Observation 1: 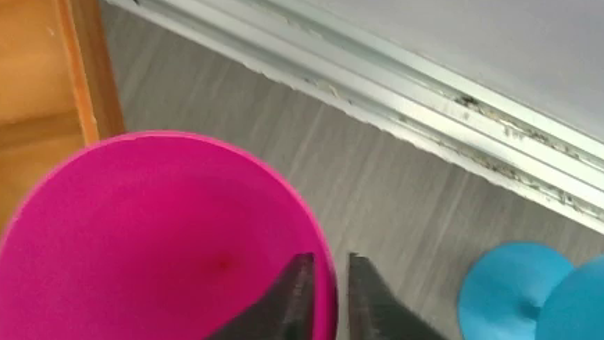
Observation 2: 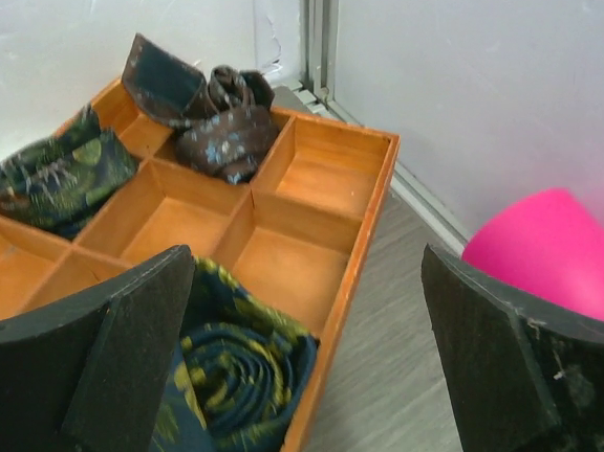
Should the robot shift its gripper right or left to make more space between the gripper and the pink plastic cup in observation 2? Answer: left
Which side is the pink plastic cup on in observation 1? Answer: left
